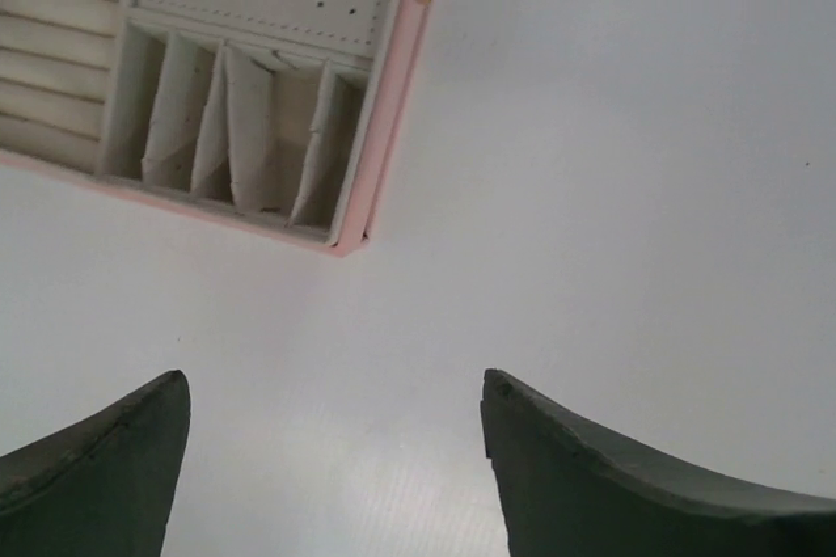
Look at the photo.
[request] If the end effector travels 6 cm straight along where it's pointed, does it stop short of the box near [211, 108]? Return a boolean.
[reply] True
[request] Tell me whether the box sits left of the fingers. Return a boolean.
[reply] True
